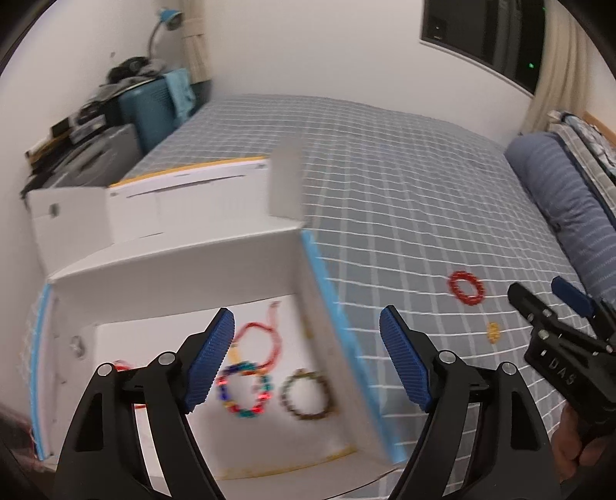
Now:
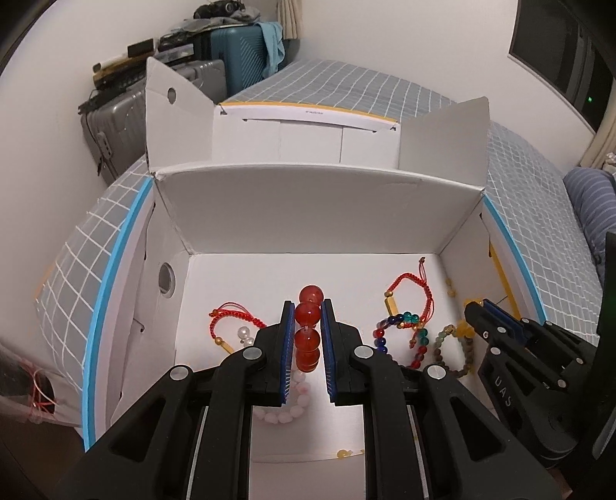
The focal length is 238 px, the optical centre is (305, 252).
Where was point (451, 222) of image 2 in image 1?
[282, 266]
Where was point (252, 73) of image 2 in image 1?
[163, 126]
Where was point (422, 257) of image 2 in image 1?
[277, 301]
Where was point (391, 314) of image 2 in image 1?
[233, 364]
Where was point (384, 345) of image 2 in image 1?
[224, 392]
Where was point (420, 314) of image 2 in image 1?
[262, 361]
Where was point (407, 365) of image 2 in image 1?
[251, 409]
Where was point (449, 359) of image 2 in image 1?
[301, 402]
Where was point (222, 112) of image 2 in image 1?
[112, 193]
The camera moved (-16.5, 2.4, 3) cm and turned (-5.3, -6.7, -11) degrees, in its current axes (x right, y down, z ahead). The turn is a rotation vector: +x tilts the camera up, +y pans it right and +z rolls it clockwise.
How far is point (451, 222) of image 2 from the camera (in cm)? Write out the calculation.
In image 1: (282, 266)
Lens distortion: too large to triangulate
Estimated depth ~ 23.8 cm
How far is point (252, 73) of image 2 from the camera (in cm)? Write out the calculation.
In image 1: (163, 126)
Lens distortion: too large to triangulate
Estimated depth ~ 67.9 cm
